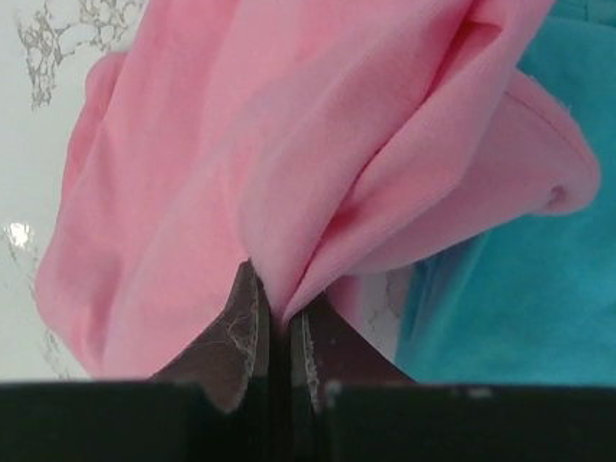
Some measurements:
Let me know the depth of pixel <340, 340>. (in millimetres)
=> 95 millimeters.
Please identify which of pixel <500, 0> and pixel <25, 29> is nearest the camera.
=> Pixel <500, 0>.
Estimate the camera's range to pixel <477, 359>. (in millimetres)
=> 224 millimeters.
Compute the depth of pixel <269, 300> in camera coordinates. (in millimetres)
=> 116 millimeters.
